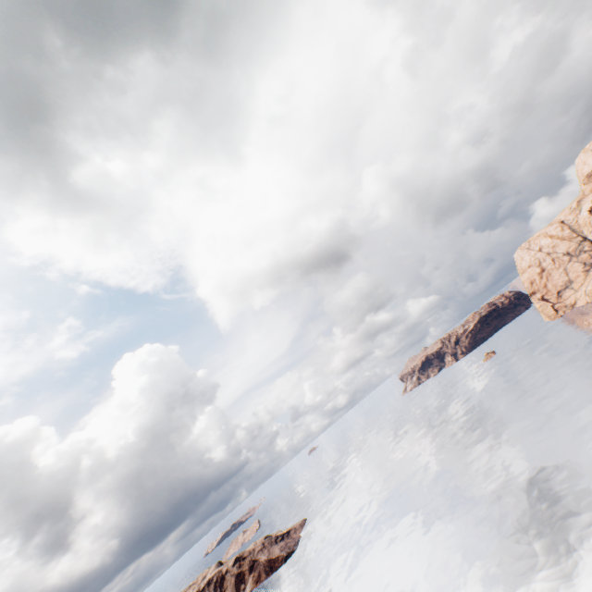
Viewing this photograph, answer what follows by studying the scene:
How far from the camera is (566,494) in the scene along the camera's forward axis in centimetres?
3984

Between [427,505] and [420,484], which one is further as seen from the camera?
[420,484]

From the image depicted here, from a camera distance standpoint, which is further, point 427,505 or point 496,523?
point 427,505

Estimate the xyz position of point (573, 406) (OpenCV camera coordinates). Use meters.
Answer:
(52.24, 20.84, 55.81)

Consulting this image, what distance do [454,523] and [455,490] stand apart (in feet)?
31.5

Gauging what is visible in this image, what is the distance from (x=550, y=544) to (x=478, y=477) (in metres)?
23.7

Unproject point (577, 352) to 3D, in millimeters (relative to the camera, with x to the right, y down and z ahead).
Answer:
(69999, 14138, 73562)

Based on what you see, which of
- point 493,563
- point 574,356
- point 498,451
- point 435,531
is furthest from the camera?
point 574,356

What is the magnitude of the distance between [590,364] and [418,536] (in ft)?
169

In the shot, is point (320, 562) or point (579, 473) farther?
point (320, 562)

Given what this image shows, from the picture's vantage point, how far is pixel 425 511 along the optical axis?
199 ft

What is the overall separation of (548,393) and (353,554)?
56881mm

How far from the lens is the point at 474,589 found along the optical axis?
3744cm

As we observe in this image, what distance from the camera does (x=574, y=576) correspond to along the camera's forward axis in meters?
30.4

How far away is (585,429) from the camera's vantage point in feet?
157

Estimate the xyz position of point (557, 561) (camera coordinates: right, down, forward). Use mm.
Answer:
(29216, 29629, 33094)

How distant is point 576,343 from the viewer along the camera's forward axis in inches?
3091

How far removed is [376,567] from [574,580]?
121 ft

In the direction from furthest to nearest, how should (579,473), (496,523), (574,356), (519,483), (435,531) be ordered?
(574,356)
(435,531)
(519,483)
(496,523)
(579,473)

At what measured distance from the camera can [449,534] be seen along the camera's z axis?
49.8m

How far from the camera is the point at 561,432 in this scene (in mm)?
51781

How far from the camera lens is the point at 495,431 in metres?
69.0

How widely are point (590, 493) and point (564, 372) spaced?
4209cm
